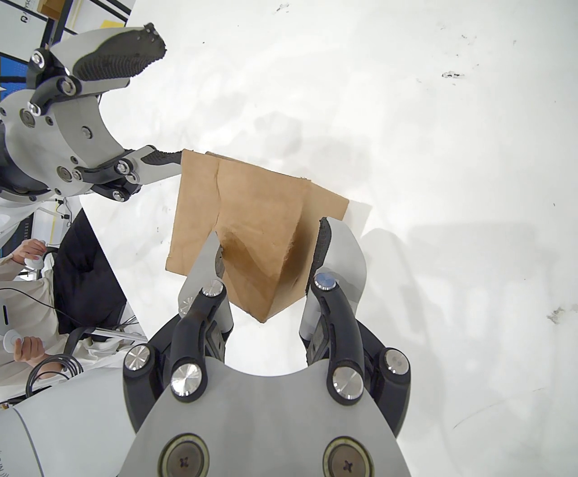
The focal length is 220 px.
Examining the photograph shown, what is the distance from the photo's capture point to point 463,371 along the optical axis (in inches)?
5.02

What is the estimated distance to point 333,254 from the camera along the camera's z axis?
0.087m

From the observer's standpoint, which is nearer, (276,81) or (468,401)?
(468,401)

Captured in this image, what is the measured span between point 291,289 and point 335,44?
8.01 inches

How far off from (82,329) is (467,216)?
3.735 feet

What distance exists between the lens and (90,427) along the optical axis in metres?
0.309

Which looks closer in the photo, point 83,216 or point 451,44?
point 451,44

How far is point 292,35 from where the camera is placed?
193 mm

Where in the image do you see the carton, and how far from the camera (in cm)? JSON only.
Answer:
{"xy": [253, 212], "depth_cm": 11.4}

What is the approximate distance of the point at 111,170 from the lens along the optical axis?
142 mm

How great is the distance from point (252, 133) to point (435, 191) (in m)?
0.173

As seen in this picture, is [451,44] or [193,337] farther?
[451,44]

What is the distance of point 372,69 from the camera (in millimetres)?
156

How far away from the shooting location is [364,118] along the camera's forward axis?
0.161 metres

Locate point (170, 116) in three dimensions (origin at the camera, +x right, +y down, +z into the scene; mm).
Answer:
(-142, -168, 303)

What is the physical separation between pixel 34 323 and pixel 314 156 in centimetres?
119.8

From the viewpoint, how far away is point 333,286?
0.078 m

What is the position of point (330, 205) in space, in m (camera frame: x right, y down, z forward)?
(0.037, -0.018, 0.136)
